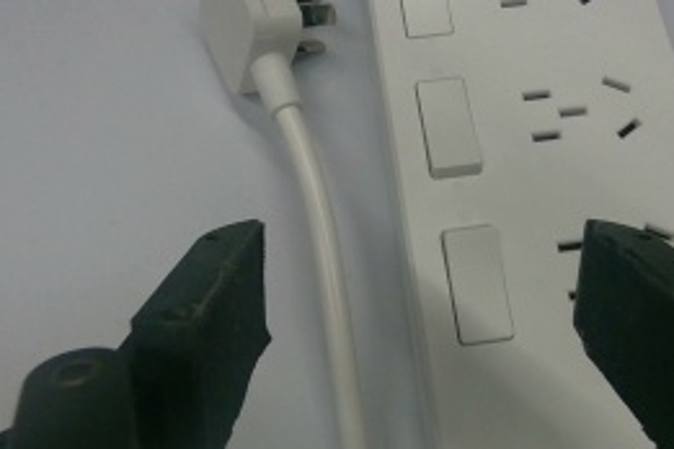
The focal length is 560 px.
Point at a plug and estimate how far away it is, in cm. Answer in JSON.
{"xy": [256, 14], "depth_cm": 15.1}
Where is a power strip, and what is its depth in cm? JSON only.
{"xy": [543, 130], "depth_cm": 15.4}
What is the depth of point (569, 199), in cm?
14.7
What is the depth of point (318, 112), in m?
0.182
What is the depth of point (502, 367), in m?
0.132
